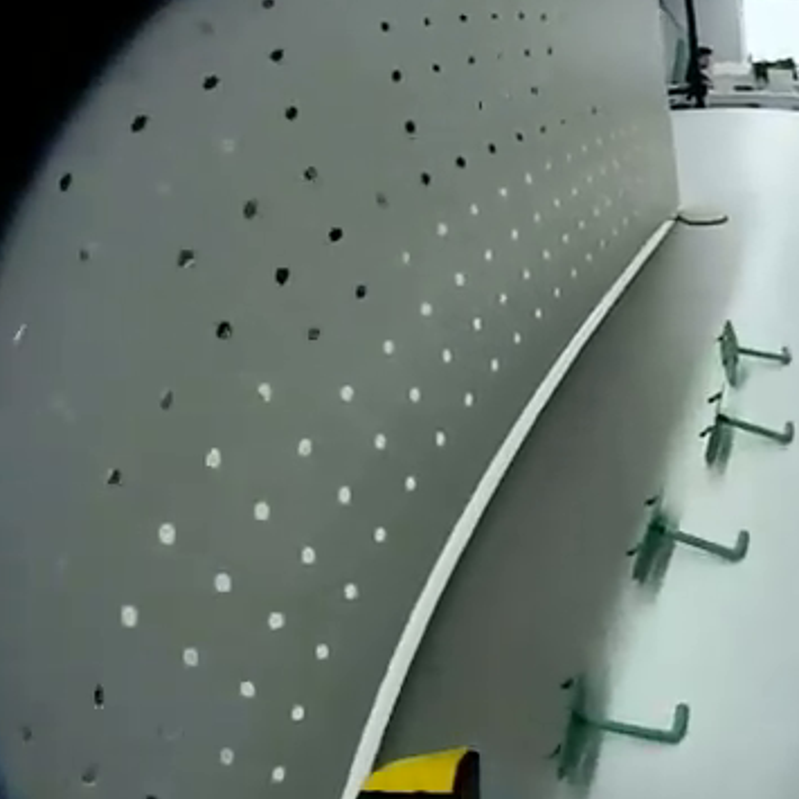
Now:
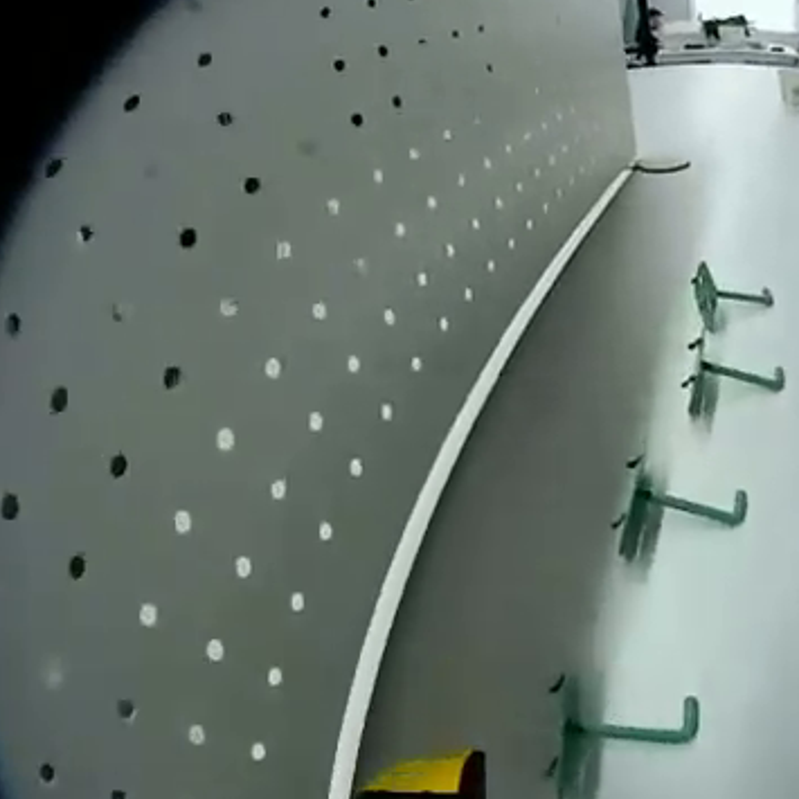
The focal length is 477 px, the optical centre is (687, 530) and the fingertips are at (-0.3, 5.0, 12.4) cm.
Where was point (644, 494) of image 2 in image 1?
[659, 528]
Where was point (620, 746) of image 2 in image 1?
[617, 739]
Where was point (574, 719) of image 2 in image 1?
[579, 711]
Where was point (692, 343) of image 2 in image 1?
[711, 397]
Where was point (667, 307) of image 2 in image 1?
[694, 359]
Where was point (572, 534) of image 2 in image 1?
[591, 559]
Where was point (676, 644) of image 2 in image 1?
[679, 662]
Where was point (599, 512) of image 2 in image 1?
[617, 540]
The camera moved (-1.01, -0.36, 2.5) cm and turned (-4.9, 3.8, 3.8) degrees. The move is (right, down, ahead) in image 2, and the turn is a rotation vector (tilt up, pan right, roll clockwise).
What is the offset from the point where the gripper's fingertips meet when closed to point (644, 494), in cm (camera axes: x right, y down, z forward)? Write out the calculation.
Match in image 1: (659, 528)
Lens distortion: small
With the camera's turn undone = (659, 528) rotated by (4.9, -3.8, -3.8) degrees = (625, 490)
Parallax in x = 625 - 644 = -19 px
Pixels from centre = 625 - 687 = -62 px
Depth = (focal length · move right - pixels from centre · move ahead) / parallax = (477 · (-1.01) - (-62) · 2.5) / (-19) = (-481.77 - (-155)) / (-19) = -326.77 / (-19) = 17.2 cm
Right of the camera = (x - centre x) · depth / focal length = (644 - 687) · 17.2 / 477 = -1.6 cm
Down from the camera = (y - centre y) · depth / focal length = (494 - 530) · 17.2 / 477 = -1.3 cm
From the fingertips = (right, down, depth) - fingertips = (-1.6, -1.3, 17.2) - (-0.3, 5.0, 12.4) = (-1.3, -6.3, 4.8) cm
Is that point where the fingertips would close? no
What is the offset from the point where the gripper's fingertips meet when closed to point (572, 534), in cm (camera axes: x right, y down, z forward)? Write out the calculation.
Match in image 1: (591, 559)
Lens distortion: too large to triangulate
Depth by eye ≈ 17.9 cm
Right of the camera = (x - centre x) · depth / focal length = (572 - 687) · 17.9 / 477 = -4.3 cm
Down from the camera = (y - centre y) · depth / focal length = (534 - 530) · 17.9 / 477 = 0.2 cm
From the fingertips = (right, down, depth) - fingertips = (-4.3, 0.2, 17.9) - (-0.3, 5.0, 12.4) = (-4.0, -4.8, 5.5) cm
Is that point where the fingertips would close? no
